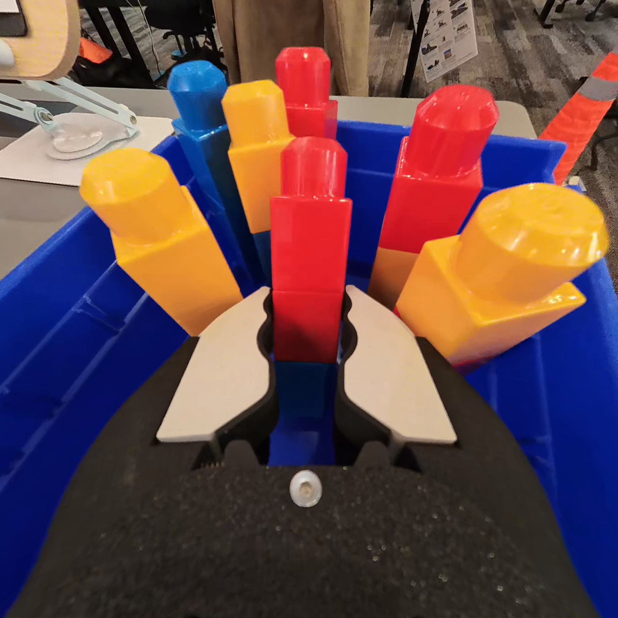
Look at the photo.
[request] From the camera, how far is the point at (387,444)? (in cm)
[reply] 6.4 cm
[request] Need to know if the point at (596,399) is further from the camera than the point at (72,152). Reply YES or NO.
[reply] NO
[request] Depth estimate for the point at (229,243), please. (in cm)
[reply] 19.9 cm
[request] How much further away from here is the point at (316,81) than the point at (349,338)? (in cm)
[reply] 2.4 cm
